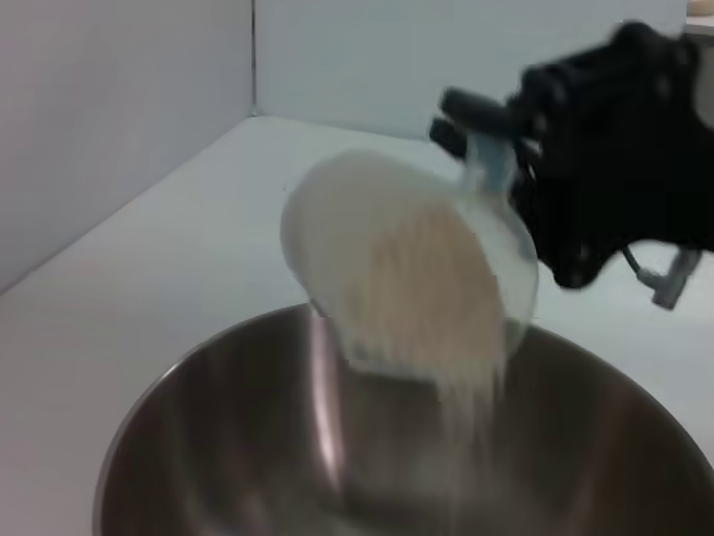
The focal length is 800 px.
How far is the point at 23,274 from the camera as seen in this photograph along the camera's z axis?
1.779ft

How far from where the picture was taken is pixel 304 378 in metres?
0.38

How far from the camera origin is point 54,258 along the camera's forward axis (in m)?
0.57

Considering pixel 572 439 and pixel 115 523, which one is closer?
pixel 115 523

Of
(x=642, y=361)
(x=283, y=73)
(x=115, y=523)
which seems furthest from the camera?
(x=283, y=73)

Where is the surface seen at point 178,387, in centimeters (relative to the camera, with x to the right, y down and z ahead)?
(-7.3, 4.9, 33.1)

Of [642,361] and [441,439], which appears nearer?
[441,439]

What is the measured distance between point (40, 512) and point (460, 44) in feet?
1.77

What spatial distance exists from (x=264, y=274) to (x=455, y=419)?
8.71 inches

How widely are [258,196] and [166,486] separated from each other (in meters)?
0.38

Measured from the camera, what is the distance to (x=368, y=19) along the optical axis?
29.65 inches

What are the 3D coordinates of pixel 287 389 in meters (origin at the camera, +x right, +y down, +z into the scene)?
(-0.032, 0.056, 0.371)

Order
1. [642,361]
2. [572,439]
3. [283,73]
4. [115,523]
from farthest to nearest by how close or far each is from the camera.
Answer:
[283,73] → [642,361] → [572,439] → [115,523]

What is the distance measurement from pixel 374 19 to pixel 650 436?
53.2cm

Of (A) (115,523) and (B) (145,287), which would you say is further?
(B) (145,287)

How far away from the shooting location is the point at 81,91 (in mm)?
554

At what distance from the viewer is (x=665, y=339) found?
0.52 metres

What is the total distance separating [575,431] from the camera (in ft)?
1.16

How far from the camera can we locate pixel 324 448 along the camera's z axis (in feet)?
1.26

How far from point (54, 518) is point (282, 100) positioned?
0.53 meters

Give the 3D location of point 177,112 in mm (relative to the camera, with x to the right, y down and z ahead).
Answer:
(-153, -133, 685)

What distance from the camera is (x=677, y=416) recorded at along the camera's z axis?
45.5 cm

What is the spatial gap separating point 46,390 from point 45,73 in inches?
8.10
